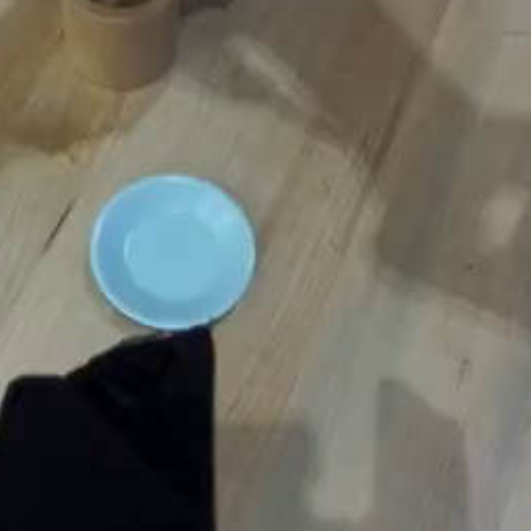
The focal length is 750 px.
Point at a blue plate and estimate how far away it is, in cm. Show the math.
Location: (173, 235)
Endpoints: (91, 252), (254, 252)
Span in pixels = 254 - 91 = 163 px
Real span: about 7.8 cm
Distance from the camera = focal length * real span / span in pixels = 750 * 7.8 / 163 = 35.9 cm
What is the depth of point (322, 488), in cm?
34.5
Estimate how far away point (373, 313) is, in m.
0.374
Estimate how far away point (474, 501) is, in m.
0.351
